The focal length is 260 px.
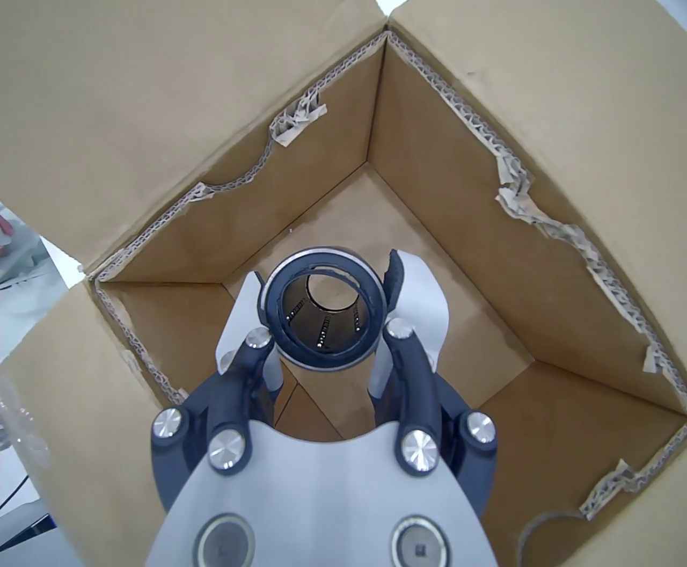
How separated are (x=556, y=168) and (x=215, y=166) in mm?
180

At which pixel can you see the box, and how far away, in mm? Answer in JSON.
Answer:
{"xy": [457, 187], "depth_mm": 183}

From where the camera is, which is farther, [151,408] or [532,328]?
[532,328]

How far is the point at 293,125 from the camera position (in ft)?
0.48

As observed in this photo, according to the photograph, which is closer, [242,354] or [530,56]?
[242,354]

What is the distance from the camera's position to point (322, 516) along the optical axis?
0.05m

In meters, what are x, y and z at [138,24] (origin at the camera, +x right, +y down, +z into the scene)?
(-0.090, -0.115, 0.106)

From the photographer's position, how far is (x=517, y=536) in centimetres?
14.2

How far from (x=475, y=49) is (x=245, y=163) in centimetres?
14.3

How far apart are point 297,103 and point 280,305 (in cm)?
11.7

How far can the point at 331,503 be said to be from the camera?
0.05 meters

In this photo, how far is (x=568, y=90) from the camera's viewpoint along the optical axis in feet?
0.38

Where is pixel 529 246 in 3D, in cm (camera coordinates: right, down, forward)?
(12.7, -1.7, 15.9)

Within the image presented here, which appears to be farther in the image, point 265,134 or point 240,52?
point 265,134

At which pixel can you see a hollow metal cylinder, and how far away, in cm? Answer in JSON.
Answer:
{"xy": [322, 361], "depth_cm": 9.6}

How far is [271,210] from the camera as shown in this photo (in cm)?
22.9

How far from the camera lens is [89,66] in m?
0.11

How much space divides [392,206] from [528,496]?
27.0 centimetres

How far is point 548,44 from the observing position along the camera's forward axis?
117mm
